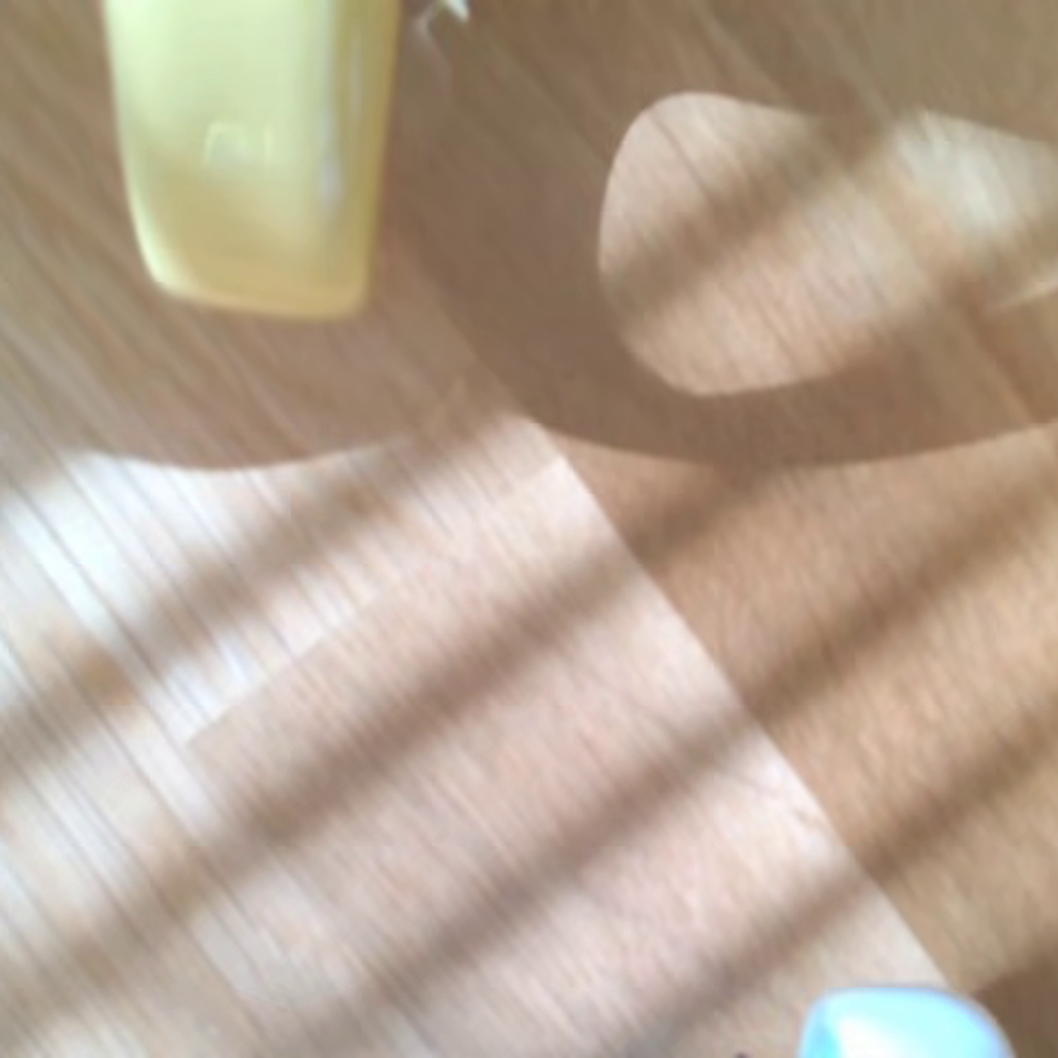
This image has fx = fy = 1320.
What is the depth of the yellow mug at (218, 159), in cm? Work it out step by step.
Actual size: about 1.8 cm
Edges: (122, 159), (382, 159)
Apparent size = 382 - 122 = 260 px
Distance = focal length * actual size / apparent size = 1320 * 1.8 / 260 = 9.1 cm
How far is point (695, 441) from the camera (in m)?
0.15
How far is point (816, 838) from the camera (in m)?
0.16
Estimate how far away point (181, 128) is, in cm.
9.3
